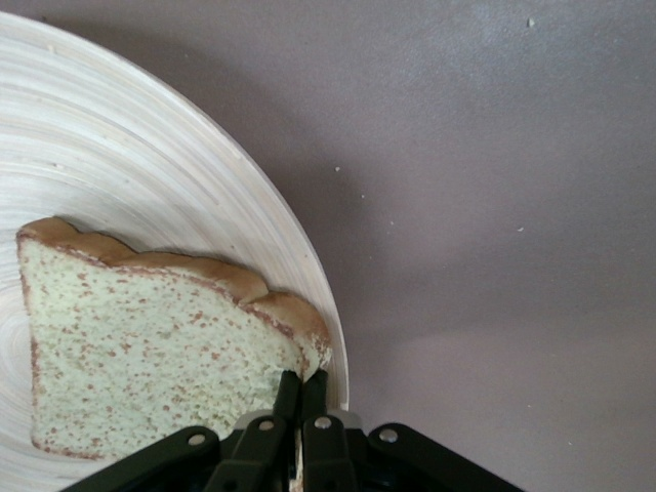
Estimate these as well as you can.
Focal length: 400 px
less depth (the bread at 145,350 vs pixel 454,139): the bread at 145,350
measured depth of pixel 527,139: 17.6 centimetres
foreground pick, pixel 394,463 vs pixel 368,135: pixel 394,463
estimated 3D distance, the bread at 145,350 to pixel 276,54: 13.0 centimetres
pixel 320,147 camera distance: 17.9 centimetres
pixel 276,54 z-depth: 16.9 centimetres
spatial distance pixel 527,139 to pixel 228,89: 13.4 centimetres
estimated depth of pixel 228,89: 17.3 centimetres
